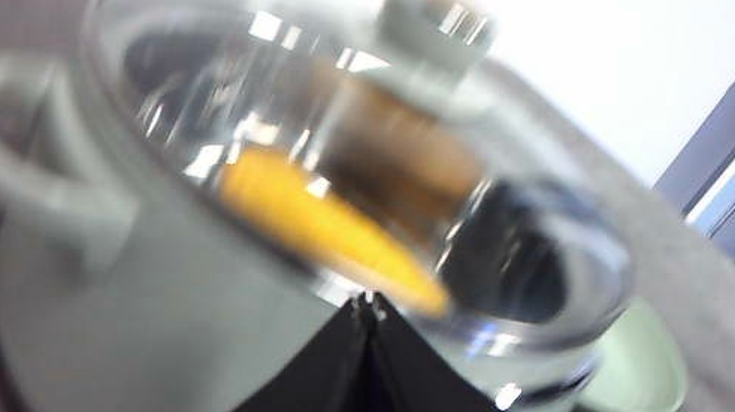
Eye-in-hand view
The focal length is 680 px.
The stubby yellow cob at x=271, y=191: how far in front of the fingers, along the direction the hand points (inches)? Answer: 6.8 inches
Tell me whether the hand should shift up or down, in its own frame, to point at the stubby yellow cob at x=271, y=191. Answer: down
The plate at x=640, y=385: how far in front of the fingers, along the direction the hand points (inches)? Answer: 11.1 inches
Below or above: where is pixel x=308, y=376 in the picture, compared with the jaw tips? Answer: below
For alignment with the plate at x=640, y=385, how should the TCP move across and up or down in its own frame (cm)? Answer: 19.1 centimetres right and 23.1 centimetres down
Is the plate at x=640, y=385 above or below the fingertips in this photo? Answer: below
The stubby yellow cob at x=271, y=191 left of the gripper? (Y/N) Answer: Y
